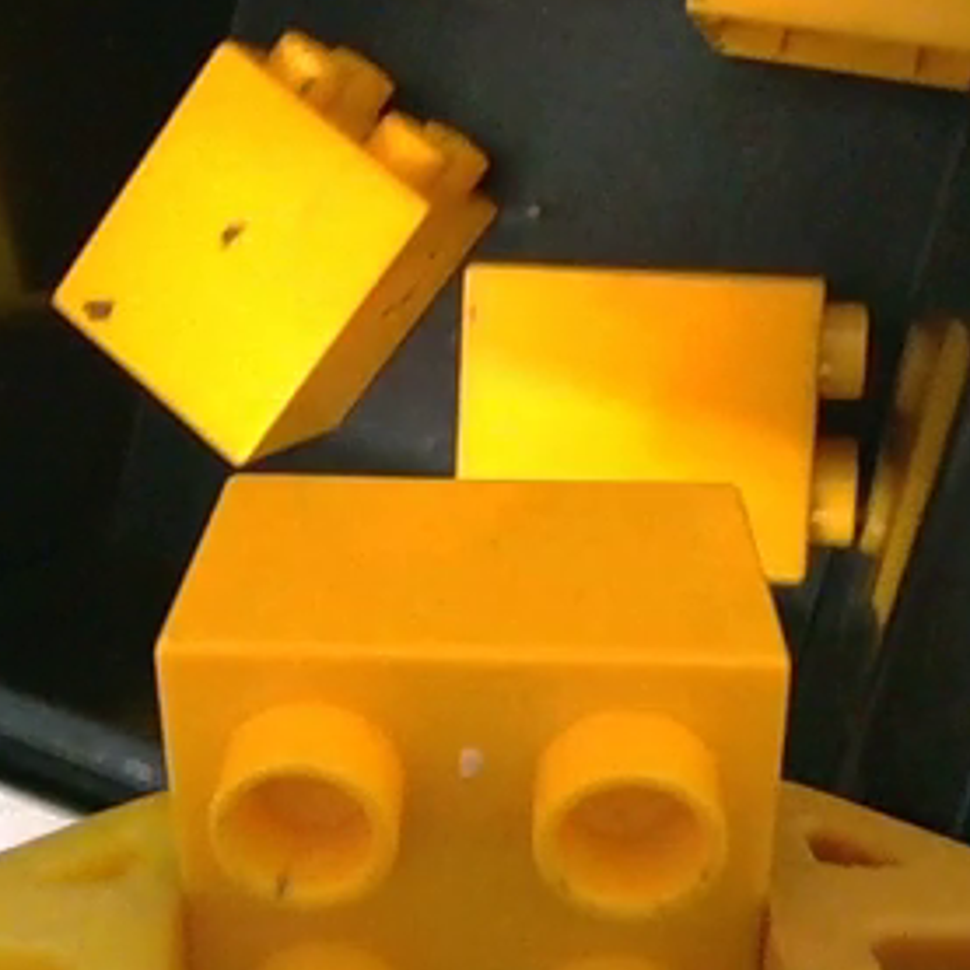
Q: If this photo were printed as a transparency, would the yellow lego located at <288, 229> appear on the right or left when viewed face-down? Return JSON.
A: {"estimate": "right"}
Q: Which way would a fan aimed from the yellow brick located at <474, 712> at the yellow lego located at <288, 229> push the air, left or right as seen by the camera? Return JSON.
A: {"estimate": "left"}
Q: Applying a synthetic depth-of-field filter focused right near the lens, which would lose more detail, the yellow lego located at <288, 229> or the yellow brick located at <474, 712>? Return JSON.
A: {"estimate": "the yellow lego"}
